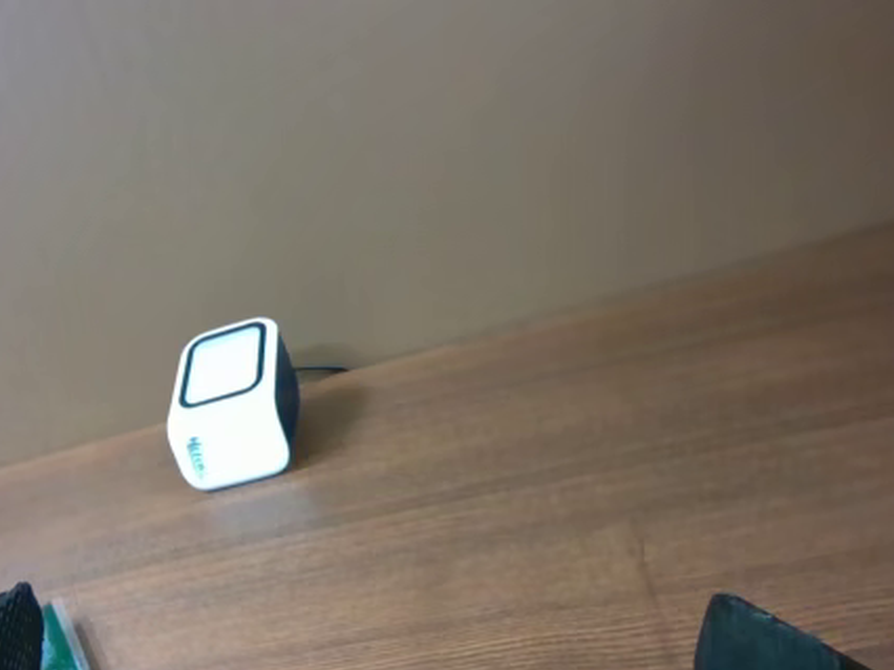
- For alignment with the boxy white scanner, what lateral step should the arm take, in centimeters?
- 10.0 cm to the left
- how far in front of the tool tip is the boxy white scanner, along the approach
I need it in centimeters.
- 38.1 cm
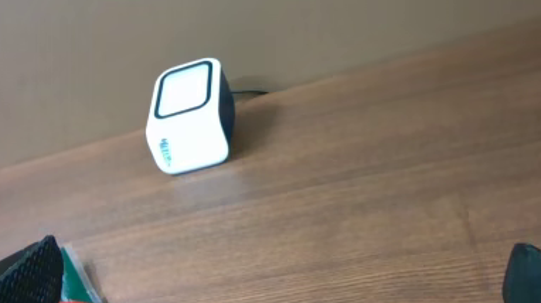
- For alignment with the boxy white scanner, what lateral step should the arm take, in centimeters?
- 10.4 cm to the left
- how far in front of the tool tip is the boxy white scanner, along the approach
I need it in centimeters.
- 38.3 cm
